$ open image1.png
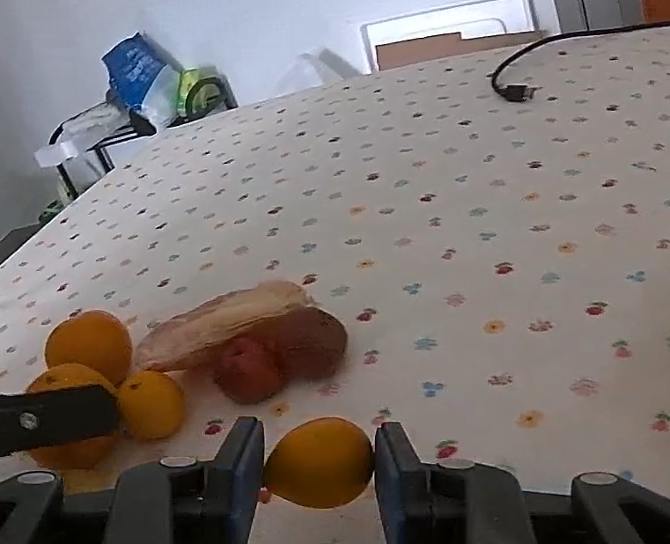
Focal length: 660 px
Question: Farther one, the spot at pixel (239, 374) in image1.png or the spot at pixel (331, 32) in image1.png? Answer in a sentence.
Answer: The spot at pixel (331, 32) in image1.png, it's more distant.

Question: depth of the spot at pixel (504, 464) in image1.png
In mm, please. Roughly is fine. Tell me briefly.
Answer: 174 mm or so.

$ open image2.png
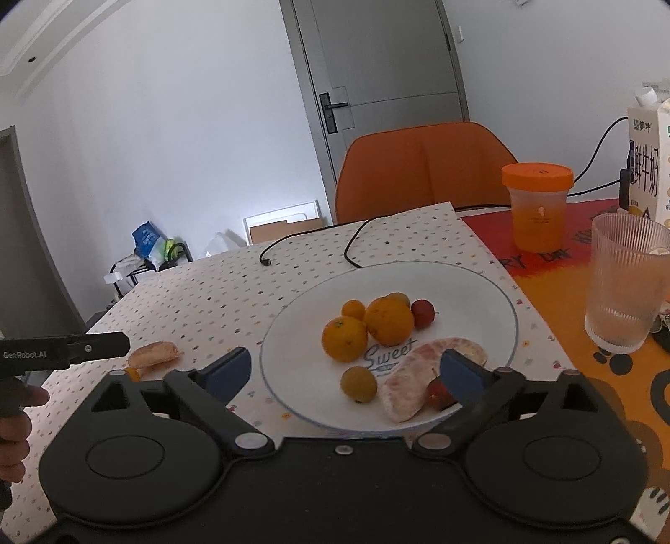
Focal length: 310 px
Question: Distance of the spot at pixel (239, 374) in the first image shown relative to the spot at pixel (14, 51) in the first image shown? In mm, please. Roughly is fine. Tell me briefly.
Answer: 2352 mm

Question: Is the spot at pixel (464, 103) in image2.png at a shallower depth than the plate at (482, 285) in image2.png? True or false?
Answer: false

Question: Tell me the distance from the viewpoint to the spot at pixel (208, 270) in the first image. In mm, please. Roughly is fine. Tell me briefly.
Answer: Roughly 327 mm from the viewpoint.

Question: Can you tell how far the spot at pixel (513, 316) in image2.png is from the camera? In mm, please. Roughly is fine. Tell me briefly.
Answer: Roughly 208 mm from the viewpoint.

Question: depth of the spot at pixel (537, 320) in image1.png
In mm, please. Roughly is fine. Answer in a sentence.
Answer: The depth is 219 mm.

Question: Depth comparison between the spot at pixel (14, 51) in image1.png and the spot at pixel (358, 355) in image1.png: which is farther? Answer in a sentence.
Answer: That would be the spot at pixel (14, 51) in image1.png.

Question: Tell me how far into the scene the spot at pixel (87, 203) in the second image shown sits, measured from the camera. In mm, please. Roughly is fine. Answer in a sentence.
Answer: The camera is 1736 mm from the spot at pixel (87, 203) in the second image shown.

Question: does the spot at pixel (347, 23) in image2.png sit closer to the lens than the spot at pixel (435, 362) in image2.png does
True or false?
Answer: false

